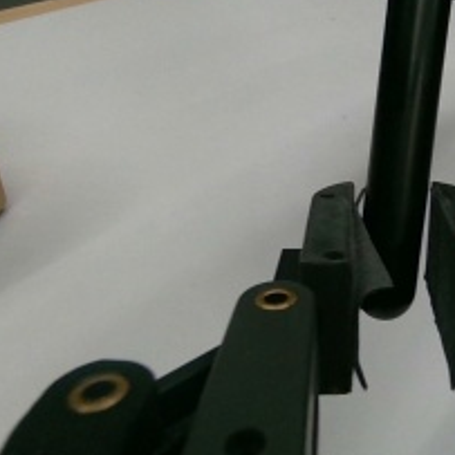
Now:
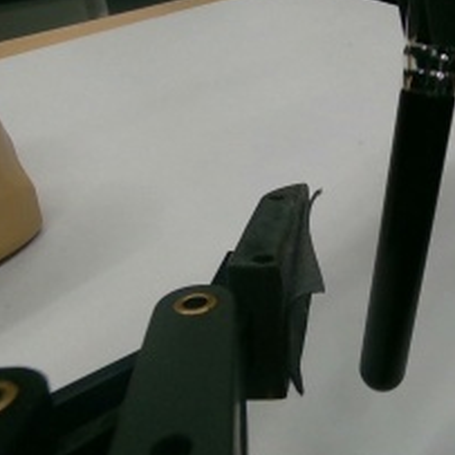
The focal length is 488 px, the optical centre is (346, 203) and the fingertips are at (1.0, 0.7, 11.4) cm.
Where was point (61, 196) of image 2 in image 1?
[26, 173]
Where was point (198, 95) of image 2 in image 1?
[174, 69]
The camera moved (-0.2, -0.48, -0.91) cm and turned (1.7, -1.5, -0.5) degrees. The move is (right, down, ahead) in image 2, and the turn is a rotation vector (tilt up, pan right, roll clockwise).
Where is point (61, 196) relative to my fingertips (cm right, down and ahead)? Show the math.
Same point in image 1: (26, 173)
Lens distortion: small
Corrected for the turn = (26, 173) rotated by (-1.7, 1.5, 0.5) degrees = (45, 185)
Shift in x = 45 - 61 = -16 px
Pixels from centre = 45 - 346 = -301 px
Depth = (focal length * move right - pixels from centre * move ahead) / shift = (488 * (-0.2) - (-301) * (-0.91)) / (-16) = (-97.6 - 273.91) / (-16) = -371.51 / (-16) = 23.2 cm
Right of the camera = (x - centre x) * depth / focal length = (61 - 346) * 23.2 / 488 = -13.5 cm
Down from the camera = (y - centre y) * depth / focal length = (196 - 203) * 23.2 / 488 = -0.3 cm
Offset = (right, down, depth) - fingertips = (-13.5, -0.3, 23.2) - (1.0, 0.7, 11.4) = (-14.5, -1.0, 11.8) cm
Is that point where the fingertips would close? no
